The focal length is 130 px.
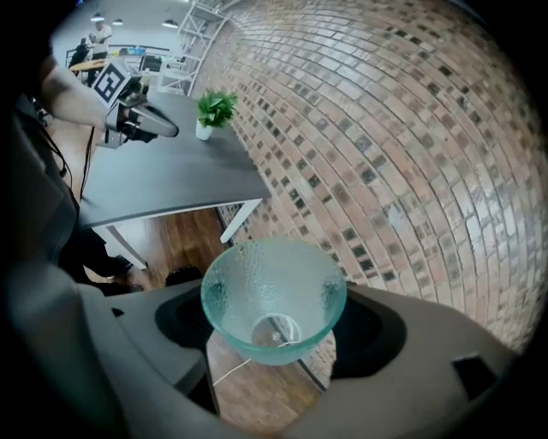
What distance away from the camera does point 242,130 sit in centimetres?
77.9

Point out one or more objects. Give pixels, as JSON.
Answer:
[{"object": "green-tinted glass cup", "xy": [275, 283]}]

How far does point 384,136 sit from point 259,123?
0.64 meters

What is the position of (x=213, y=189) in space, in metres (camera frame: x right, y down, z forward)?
(-0.252, -0.109, 0.502)

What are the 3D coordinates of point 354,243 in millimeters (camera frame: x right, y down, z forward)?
(315, 105, 455)

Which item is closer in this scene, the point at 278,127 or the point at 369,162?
the point at 369,162

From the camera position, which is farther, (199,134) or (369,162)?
(199,134)

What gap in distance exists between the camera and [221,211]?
1172 mm

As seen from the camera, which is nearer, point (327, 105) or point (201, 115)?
point (327, 105)

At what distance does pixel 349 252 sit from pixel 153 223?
1.40 meters

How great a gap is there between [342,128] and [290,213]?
1.441 feet

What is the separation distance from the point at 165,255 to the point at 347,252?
1212 mm

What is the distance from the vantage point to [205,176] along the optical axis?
51.0 cm

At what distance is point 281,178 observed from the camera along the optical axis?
642 millimetres

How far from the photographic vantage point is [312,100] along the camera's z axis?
440 millimetres

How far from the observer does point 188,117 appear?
0.63 meters

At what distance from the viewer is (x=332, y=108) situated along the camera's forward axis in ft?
1.31

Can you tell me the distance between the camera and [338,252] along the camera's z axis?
1.661ft
